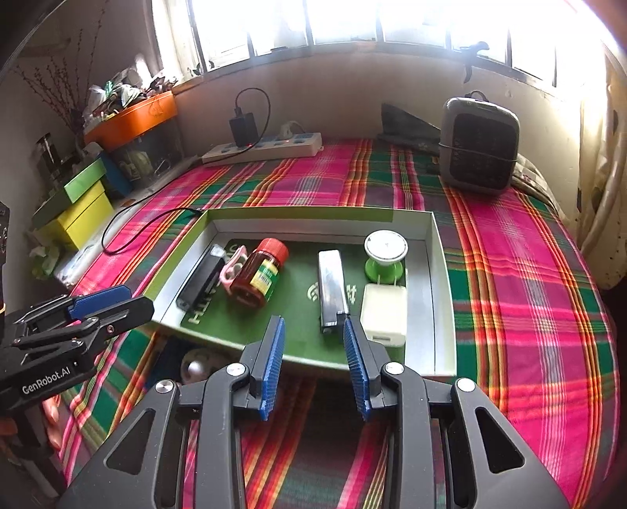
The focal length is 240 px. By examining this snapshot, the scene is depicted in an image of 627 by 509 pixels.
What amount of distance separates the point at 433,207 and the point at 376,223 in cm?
10.5

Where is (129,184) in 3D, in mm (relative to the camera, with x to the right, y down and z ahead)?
(-494, -212, 490)

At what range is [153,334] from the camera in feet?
0.618

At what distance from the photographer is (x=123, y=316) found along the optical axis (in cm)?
11.1

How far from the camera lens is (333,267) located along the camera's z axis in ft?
0.660

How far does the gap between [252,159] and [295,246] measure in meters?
0.294

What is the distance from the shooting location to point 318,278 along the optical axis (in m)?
0.198

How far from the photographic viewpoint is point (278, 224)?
0.248 m

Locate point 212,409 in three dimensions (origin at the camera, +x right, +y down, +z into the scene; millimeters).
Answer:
(-29, 44, 58)

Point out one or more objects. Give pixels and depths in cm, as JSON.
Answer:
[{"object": "white plug", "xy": [384, 313], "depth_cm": 15.5}, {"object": "silver bar", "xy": [332, 290], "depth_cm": 18.6}]

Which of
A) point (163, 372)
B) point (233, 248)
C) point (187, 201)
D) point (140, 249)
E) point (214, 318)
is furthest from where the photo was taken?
point (187, 201)

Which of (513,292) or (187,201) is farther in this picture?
(187,201)

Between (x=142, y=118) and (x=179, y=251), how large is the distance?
43.9cm

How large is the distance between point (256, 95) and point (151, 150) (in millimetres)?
296

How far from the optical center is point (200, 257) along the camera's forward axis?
25.1 centimetres

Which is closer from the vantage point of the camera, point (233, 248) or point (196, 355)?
point (196, 355)

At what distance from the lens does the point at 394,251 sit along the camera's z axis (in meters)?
0.175

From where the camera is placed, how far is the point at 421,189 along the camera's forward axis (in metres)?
0.297
